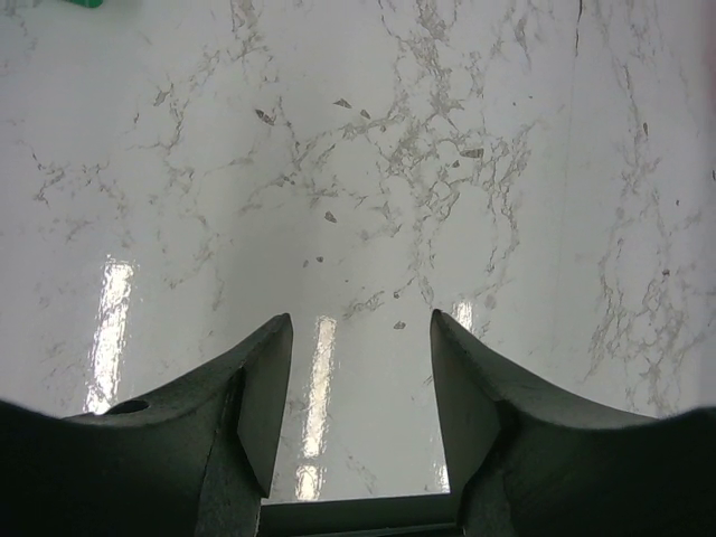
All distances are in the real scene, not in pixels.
**Question:** Kindly provide the distance between pixel (x=177, y=317) and pixel (x=232, y=72).
**Answer:** 0.179 metres.

**Question:** Say the depth of pixel (x=156, y=371).
**Answer:** 0.291 metres.

**Question:** Is pixel (x=253, y=138) more than 0.7 metres from where the picture was taken? (yes/no)
**Answer:** No.

**Question:** Which one's nearer, pixel (x=500, y=380) or pixel (x=232, y=72)?
**Answer:** Pixel (x=500, y=380).

